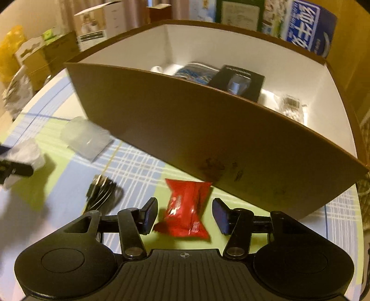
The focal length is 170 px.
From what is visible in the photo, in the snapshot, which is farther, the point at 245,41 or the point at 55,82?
the point at 55,82

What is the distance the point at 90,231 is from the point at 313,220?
22.2 centimetres

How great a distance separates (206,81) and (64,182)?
270 mm

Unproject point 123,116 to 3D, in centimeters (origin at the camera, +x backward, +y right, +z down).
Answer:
(-18.0, -6.8, -4.8)

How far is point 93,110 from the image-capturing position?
0.697 ft

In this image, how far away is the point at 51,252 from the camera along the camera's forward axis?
0.145 feet

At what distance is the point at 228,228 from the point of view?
9.5cm

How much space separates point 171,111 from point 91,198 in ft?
0.40

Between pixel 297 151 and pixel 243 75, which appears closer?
pixel 297 151

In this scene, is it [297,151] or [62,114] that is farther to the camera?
[62,114]

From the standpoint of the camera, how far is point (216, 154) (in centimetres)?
14.5

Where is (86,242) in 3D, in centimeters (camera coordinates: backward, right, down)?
(-5.5, -3.9, 3.3)

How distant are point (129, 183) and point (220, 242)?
120 mm

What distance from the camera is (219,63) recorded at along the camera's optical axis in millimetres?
309

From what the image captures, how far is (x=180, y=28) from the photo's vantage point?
285 mm

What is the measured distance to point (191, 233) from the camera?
0.13m

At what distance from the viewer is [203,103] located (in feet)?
0.36
